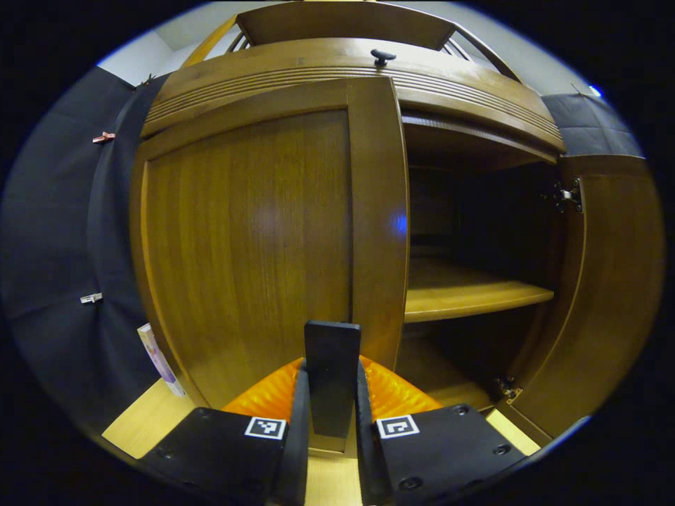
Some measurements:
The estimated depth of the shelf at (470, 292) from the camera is 265mm.
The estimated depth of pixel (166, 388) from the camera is 360mm.
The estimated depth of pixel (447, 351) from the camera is 514mm.
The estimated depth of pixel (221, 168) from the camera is 147mm.
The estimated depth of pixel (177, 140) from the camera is 147mm.
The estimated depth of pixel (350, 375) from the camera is 104mm.
